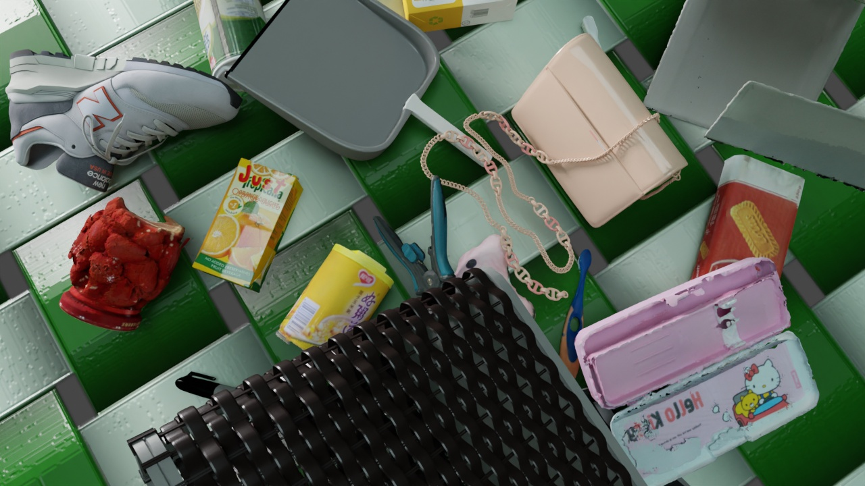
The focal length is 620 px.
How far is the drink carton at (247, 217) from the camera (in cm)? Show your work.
Edge pixels: (273, 168), (224, 280)
Actual size across the view ≈ 12.0 cm
Size in the image = sqrt((273 - 224)^2 + (280 - 168)^2) = 122 px
Distance from the camera = focal length * actual size / size in the image = 620 * 12.0 / 122 = 61.0 cm
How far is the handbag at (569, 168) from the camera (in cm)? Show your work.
Edge pixels: (505, 256), (658, 116)
Actual size across the view ≈ 19.0 cm
Size in the image = sqrt((658 - 505)^2 + (256 - 116)^2) = 207 px
Distance from the camera = focal length * actual size / size in the image = 620 * 19.0 / 207 = 56.9 cm
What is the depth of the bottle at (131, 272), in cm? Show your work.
Edge pixels: (122, 197), (68, 314)
Actual size across the view ≈ 12.0 cm
Size in the image = sqrt((122 - 68)^2 + (314 - 197)^2) = 129 px
Distance from the camera = focal length * actual size / size in the image = 620 * 12.0 / 129 = 57.7 cm
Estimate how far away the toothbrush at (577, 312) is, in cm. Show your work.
Edge pixels: (586, 249), (572, 376)
Actual size across the view ≈ 12.6 cm
Size in the image = sqrt((586 - 572)^2 + (376 - 249)^2) = 128 px
Distance from the camera = focal length * actual size / size in the image = 620 * 12.6 / 128 = 61.0 cm
